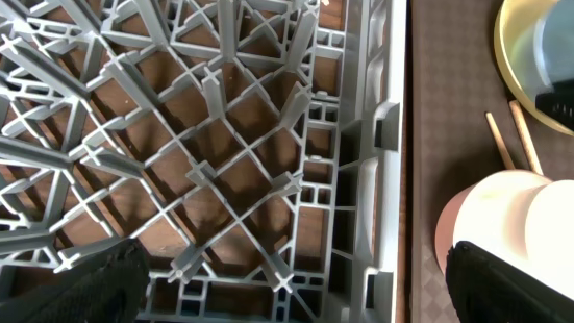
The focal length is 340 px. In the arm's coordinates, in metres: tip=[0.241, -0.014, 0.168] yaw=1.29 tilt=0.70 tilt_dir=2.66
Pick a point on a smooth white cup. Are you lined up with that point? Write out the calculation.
Smooth white cup: at (546, 218)
Going straight down, the gripper lands at: (253, 233)
Gap right in the picture ≈ 0.176 m
Gap up in the picture ≈ 0.013 m
Picture right, in the arm's axes = (cos(yaw), sin(yaw)) = (cos(1.29), sin(1.29)) = (0.277, 0.961)
Picture up, in the arm's axes = (-sin(yaw), cos(yaw)) = (-0.961, 0.277)
Move = gap right · picture right + gap up · picture up = 0.176 · (0.277, 0.961) + 0.013 · (-0.961, 0.277) = (0.036, 0.173) m
Goal = tip + move = (0.241, -0.014) + (0.036, 0.173) = (0.277, 0.159) m
Length of the move = √(0.036² + 0.173²) = 0.177 m
Lined up (within 0.02 m)? 0.177 ≥ 0.02, so no
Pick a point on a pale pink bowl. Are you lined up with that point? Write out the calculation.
Pale pink bowl: at (444, 235)
Going straight down, the gripper lands at: (253, 233)
Gap right in the picture ≈ 0.149 m
Gap up in the picture ≈ -0.001 m
Picture right, in the arm's axes = (cos(yaw), sin(yaw)) = (cos(1.29), sin(1.29)) = (0.277, 0.961)
Picture up, in the arm's axes = (-sin(yaw), cos(yaw)) = (-0.961, 0.277)
Move = gap right · picture right + gap up · picture up = 0.149 · (0.277, 0.961) + (-0.001) · (-0.961, 0.277) = (0.042, 0.143) m
Goal = tip + move = (0.241, -0.014) + (0.042, 0.143) = (0.283, 0.129) m
Length of the move = √(0.042² + 0.143²) = 0.149 m
Lined up (within 0.02 m)? 0.149 ≥ 0.02, so no
